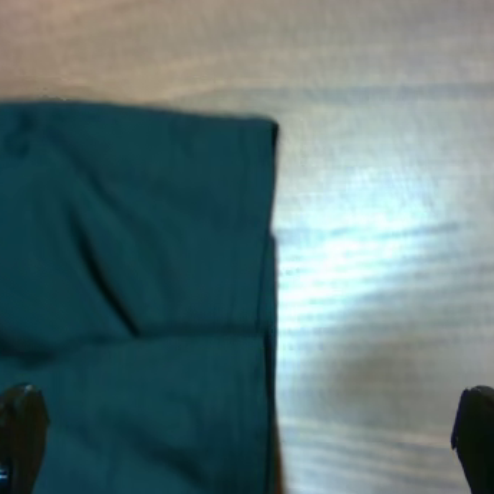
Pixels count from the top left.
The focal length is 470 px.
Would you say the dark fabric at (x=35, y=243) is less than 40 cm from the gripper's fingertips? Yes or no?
Yes
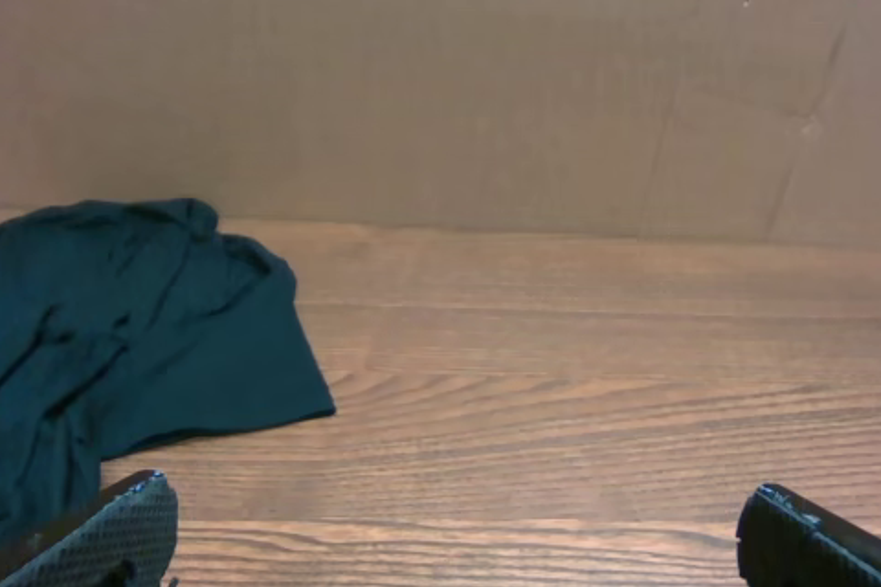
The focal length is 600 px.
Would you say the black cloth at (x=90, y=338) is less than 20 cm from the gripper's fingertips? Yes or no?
No
